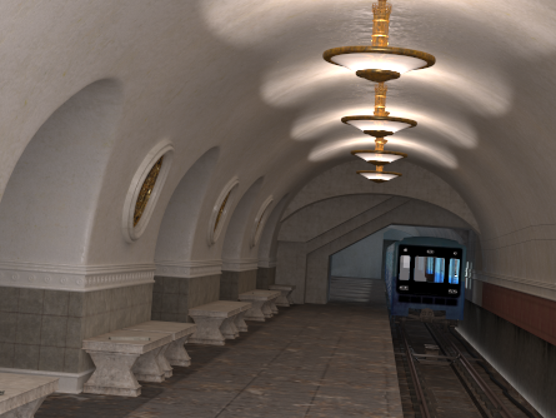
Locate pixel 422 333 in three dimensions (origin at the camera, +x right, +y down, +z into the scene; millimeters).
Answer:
(5027, 4306, 38751)

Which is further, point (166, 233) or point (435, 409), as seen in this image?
point (435, 409)

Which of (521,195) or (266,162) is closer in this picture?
(521,195)

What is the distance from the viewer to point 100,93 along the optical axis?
386 inches

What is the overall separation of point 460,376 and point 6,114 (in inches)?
742

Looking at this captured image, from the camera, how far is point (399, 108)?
1879cm

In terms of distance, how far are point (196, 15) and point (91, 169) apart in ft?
6.60

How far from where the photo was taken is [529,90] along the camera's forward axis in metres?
12.7

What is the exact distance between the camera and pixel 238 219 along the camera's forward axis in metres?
22.6

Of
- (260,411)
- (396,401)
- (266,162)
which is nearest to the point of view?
(260,411)

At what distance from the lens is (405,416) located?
58.5 feet

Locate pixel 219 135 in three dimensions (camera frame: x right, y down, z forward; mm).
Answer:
(-787, -980, 14799)

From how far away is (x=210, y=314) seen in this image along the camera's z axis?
659 inches

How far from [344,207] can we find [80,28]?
22.4m

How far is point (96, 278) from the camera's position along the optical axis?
11.2 meters

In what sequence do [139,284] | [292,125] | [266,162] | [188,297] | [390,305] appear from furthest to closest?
[390,305], [266,162], [292,125], [188,297], [139,284]

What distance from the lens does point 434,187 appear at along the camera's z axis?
28883 mm

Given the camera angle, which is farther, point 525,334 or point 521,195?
point 525,334

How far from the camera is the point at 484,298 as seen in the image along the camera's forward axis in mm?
28967

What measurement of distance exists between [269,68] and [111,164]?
122 inches

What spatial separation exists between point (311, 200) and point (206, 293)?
1096cm

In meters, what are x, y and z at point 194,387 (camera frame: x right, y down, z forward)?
(-0.88, 1.87, 11.73)

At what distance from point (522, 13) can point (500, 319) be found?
661 inches
